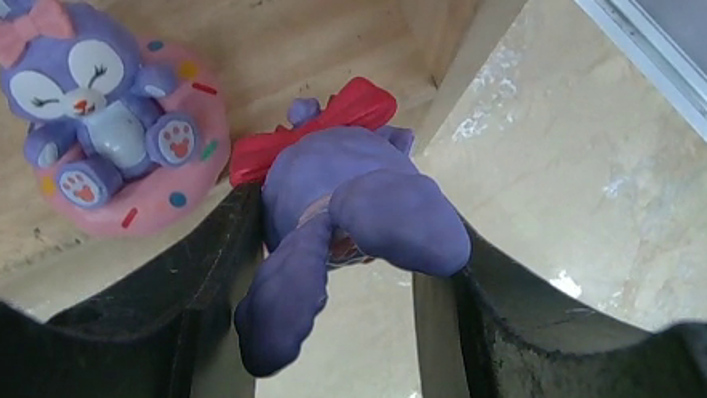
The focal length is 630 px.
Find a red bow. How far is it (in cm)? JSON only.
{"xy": [361, 105], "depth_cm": 15.8}
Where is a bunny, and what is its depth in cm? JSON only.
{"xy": [77, 79], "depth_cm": 16.6}
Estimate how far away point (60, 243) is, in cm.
20.1
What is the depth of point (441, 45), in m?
0.174
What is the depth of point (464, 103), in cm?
41.9
